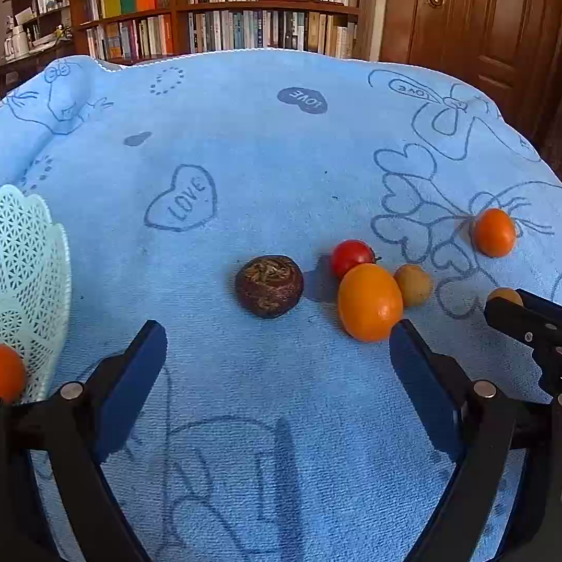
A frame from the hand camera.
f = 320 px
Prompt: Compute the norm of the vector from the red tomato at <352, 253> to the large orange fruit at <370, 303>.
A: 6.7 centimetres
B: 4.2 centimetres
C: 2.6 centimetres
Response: B

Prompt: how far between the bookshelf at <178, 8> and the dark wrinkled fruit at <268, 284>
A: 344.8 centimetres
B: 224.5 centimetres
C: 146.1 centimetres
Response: C

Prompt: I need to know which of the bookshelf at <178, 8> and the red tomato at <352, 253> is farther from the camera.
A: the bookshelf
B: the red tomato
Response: A

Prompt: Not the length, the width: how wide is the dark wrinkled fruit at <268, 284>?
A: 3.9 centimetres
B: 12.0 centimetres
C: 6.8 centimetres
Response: A

